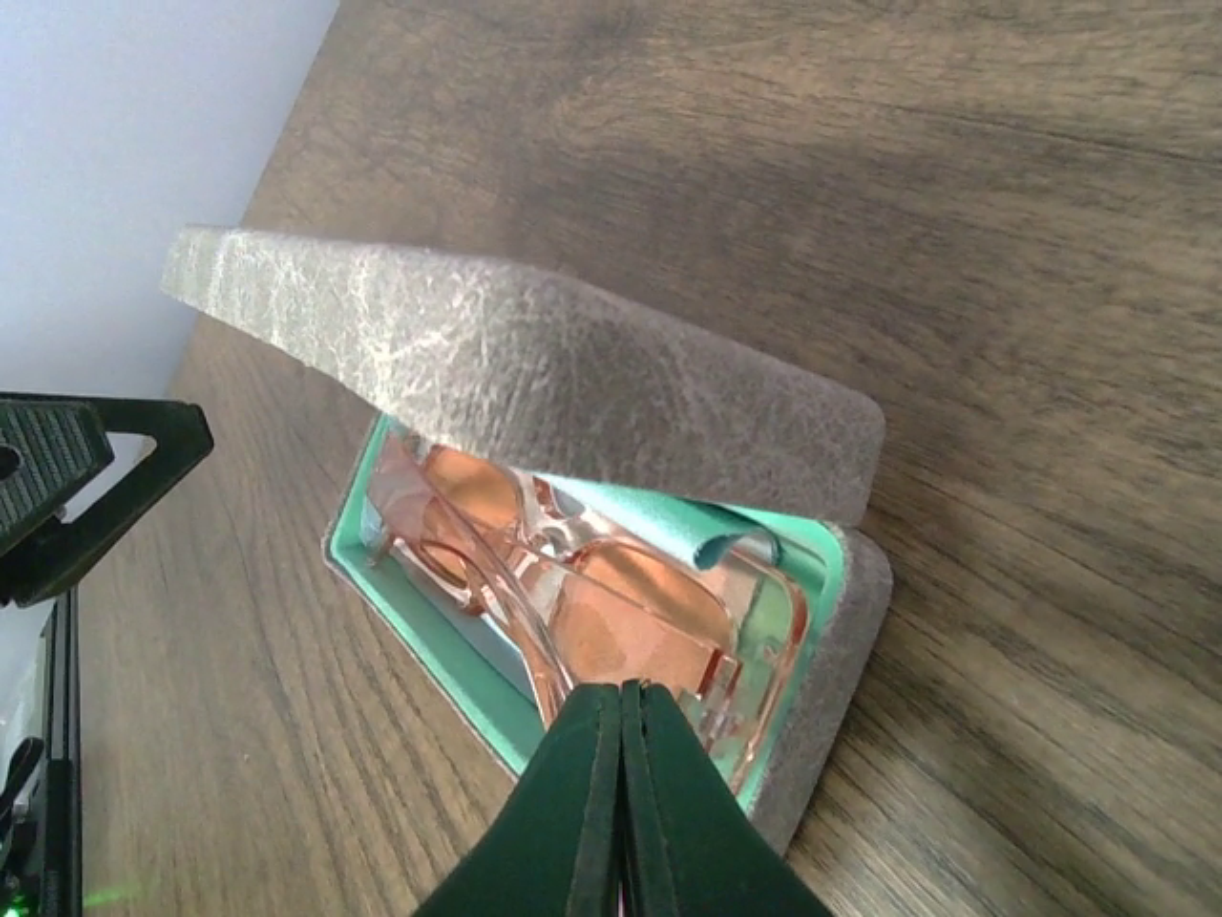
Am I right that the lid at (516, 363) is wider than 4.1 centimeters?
no
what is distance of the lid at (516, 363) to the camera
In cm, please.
6.2
